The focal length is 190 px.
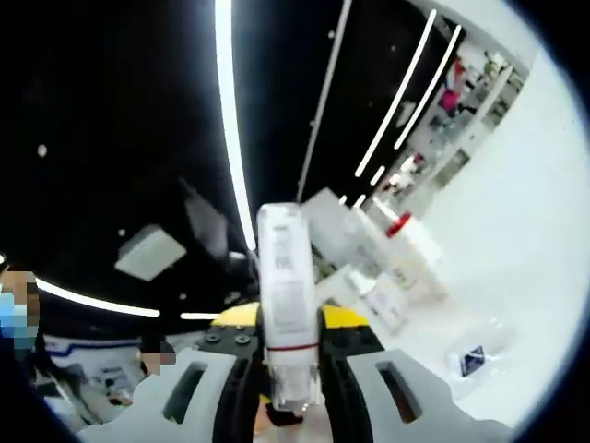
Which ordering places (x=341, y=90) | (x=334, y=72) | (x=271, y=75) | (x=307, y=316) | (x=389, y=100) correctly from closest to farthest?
(x=307, y=316) < (x=271, y=75) < (x=334, y=72) < (x=341, y=90) < (x=389, y=100)

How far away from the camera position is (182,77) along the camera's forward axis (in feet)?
4.22

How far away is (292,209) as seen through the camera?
0.11 metres

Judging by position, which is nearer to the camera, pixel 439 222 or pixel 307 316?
pixel 307 316

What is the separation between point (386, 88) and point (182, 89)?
3823 millimetres

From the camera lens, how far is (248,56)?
1558 millimetres

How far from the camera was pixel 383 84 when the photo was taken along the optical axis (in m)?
2.96

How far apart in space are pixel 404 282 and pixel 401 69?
4698mm

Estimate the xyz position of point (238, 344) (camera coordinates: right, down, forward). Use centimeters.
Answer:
(-2.3, 5.3, 6.8)

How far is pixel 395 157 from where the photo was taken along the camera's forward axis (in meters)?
4.56

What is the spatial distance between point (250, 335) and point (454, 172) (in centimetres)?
290.9

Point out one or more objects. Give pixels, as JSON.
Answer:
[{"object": "packet", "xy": [473, 358]}, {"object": "white bottle", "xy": [284, 277]}]

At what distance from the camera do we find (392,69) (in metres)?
2.70

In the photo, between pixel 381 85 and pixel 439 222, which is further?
pixel 381 85

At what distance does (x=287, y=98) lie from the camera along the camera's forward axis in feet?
7.58

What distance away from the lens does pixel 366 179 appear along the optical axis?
15.860ft

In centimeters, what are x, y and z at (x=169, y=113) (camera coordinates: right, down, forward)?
(-126.3, -108.7, 148.4)

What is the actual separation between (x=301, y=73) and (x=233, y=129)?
1353mm
